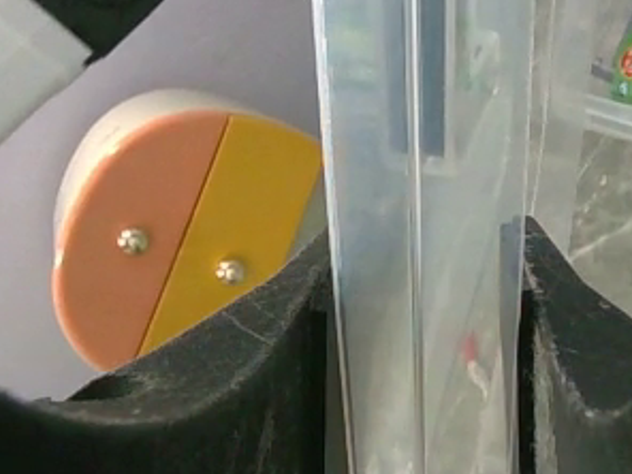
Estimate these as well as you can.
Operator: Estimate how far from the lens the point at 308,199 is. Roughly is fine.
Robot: I'd say 0.68 m.
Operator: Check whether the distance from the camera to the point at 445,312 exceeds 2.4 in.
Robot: Yes.
